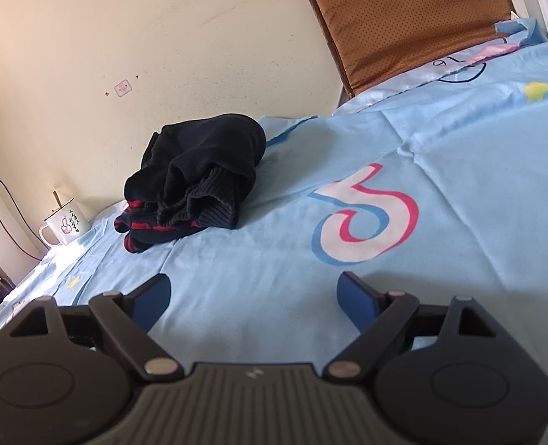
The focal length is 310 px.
Taking depth into account, what's the distance between the spot at pixel (381, 186) and the spot at pixel (157, 84)? -> 17.3in.
What depth would a depth sensor at the camera report for the spot at pixel (157, 84)? -> 18.7in.
In this photo, does the spot at pixel (61, 196) lie less than 10in from the point the shot was taken from? -> Nope.
